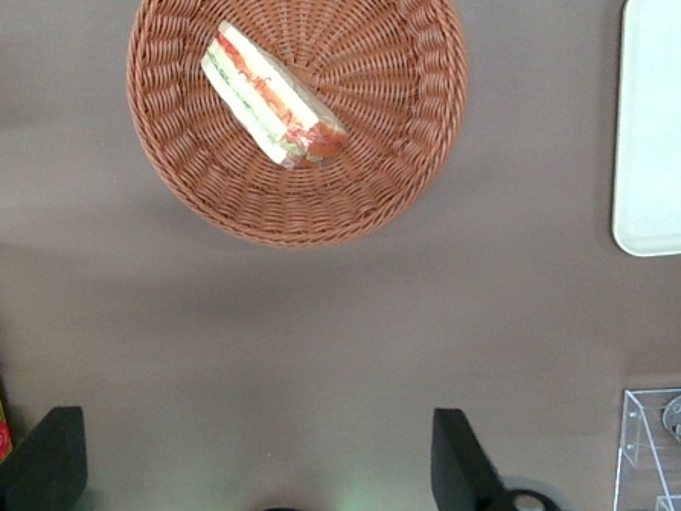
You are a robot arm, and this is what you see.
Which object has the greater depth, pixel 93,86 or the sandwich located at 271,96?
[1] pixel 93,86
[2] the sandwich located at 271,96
1
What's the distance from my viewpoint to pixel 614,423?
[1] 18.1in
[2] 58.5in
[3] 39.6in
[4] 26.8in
4
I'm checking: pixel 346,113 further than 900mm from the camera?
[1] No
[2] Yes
1
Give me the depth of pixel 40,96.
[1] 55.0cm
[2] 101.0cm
1
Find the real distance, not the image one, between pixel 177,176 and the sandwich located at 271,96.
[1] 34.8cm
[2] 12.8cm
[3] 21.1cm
2
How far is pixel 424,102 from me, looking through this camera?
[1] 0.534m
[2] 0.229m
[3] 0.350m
1
